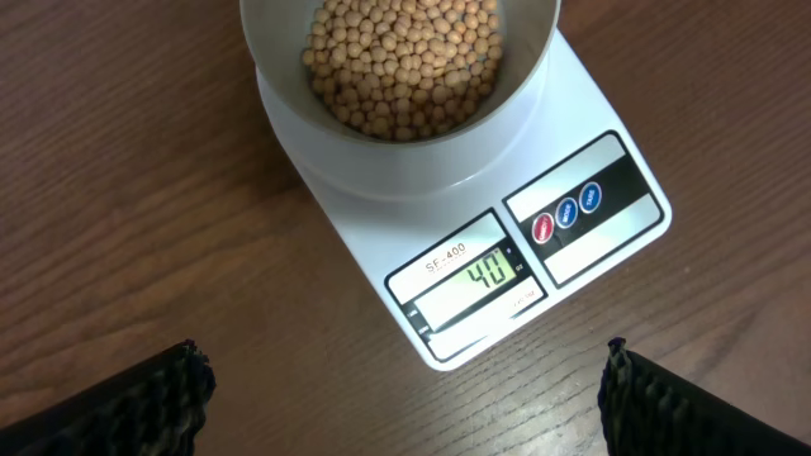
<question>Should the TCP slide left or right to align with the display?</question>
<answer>right</answer>
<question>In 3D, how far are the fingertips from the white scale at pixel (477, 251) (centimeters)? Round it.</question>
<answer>12cm</answer>
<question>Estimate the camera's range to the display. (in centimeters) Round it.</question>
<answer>21cm</answer>
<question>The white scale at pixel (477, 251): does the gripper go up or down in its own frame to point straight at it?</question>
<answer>down</answer>
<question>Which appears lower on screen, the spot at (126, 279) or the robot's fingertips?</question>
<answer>the robot's fingertips</answer>
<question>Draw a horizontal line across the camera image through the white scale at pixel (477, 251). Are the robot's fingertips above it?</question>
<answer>no</answer>
